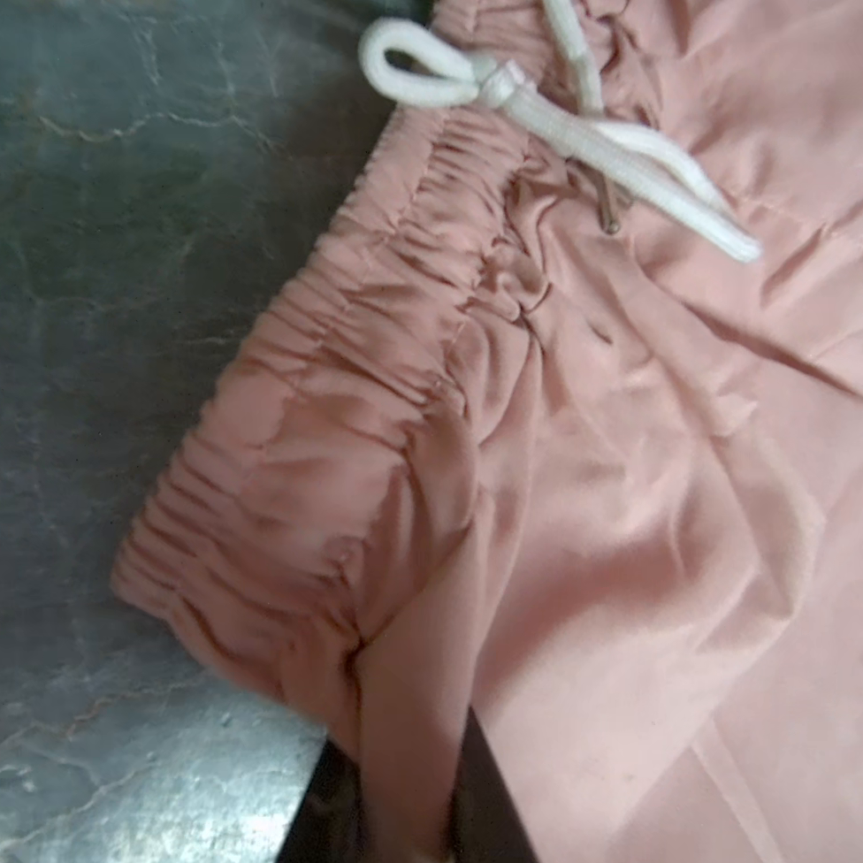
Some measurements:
gripper centering move for the white drawstring located at (564, 130):
right: 38 millimetres, up: 78 millimetres
estimated depth of the white drawstring located at (564, 130):
135 millimetres
